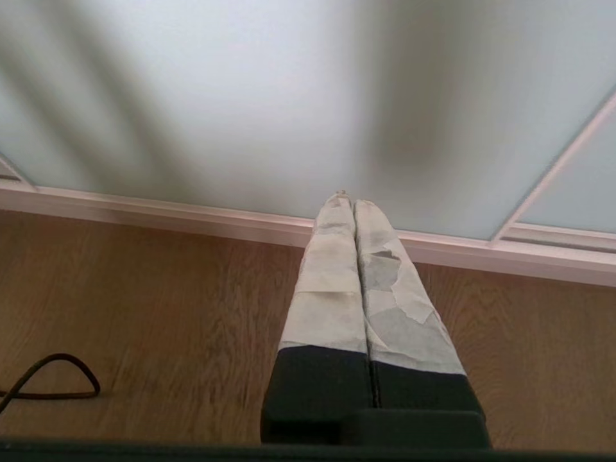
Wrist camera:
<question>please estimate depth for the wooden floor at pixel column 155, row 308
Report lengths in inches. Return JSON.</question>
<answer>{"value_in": 28.6}</answer>
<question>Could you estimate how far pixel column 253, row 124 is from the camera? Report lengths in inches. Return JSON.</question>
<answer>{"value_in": 20.3}</answer>
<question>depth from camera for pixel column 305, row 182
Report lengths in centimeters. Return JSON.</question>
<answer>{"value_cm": 61.6}</answer>
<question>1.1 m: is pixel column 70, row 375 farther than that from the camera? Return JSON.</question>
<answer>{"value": false}</answer>
